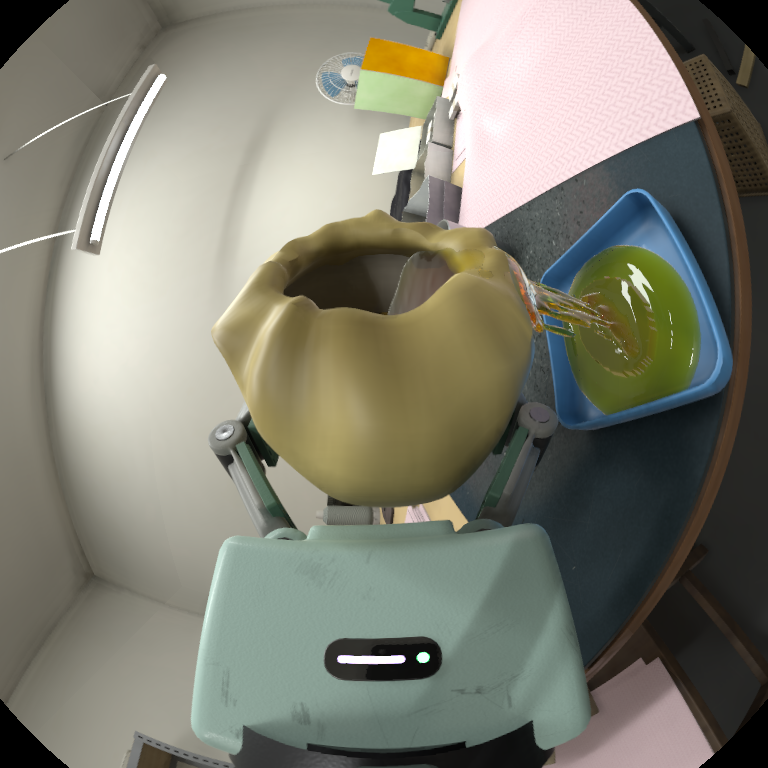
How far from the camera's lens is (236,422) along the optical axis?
9.9cm

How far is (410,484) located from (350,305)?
0.357 feet

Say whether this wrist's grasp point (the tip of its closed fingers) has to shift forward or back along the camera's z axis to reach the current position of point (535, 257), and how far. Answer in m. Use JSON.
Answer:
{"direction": "forward", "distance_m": 0.050}

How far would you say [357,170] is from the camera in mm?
1002

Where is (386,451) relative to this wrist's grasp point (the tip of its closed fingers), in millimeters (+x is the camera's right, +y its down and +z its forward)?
(2, 14, -83)

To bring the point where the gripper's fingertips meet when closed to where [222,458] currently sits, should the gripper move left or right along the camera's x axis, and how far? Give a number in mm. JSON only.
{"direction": "left", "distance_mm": 55}

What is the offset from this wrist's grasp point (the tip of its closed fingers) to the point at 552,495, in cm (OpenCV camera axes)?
(10.1, 6.8, 1.3)

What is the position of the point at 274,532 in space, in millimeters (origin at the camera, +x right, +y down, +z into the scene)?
(-28, 38, 66)

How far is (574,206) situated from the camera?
14.0 centimetres

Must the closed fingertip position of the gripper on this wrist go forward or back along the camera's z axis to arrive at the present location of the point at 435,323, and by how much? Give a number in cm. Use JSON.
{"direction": "back", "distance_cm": 7.4}

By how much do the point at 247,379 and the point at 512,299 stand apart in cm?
6.9

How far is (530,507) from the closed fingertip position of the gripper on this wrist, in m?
0.130

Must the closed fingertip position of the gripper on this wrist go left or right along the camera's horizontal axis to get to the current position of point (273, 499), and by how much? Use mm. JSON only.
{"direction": "left", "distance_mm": 29}

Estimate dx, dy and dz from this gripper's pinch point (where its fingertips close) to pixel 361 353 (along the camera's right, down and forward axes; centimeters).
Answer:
(-0.3, -0.4, -7.9)

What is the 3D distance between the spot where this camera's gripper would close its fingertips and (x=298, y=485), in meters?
1.197

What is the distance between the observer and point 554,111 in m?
0.135

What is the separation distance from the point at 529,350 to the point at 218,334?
8.0cm

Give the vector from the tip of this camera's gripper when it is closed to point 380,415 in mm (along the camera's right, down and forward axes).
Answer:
(1, 7, -83)

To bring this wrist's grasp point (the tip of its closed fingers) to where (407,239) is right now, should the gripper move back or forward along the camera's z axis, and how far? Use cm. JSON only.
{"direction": "back", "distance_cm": 2.9}

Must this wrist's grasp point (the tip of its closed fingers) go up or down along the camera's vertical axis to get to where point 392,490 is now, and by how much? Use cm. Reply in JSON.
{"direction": "down", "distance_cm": 2.3}
